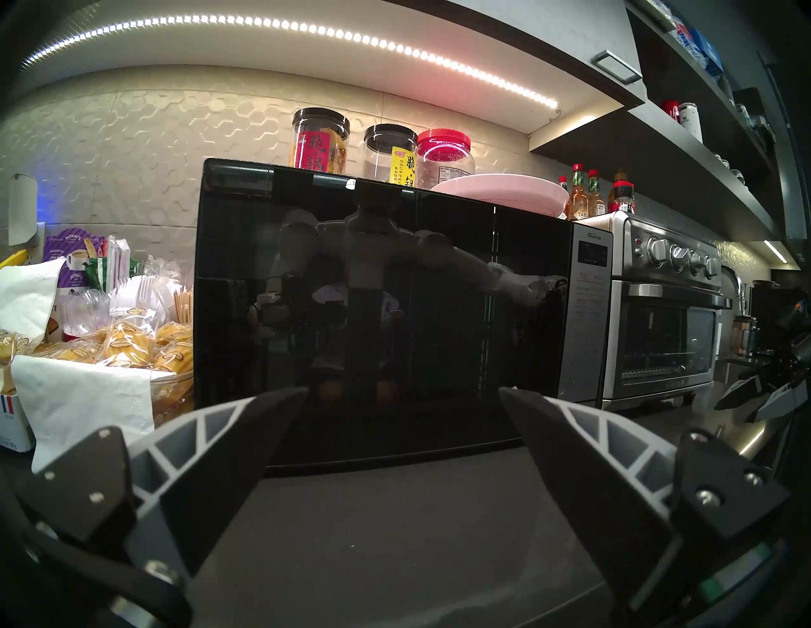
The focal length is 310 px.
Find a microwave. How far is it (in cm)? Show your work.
Location: (401, 302)
Opposite edges: (382, 460), (411, 187)
Span in pixels = sqrt((411 - 382)^2 + (460 - 187)^2) = 275 px
Physical span ≈ 28.9 cm
Depth = focal length * physical span / span in pixels = 310 * 28.9 / 275 = 32.6 cm
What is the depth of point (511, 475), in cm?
32.5
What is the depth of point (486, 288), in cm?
35.0
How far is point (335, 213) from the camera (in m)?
0.29
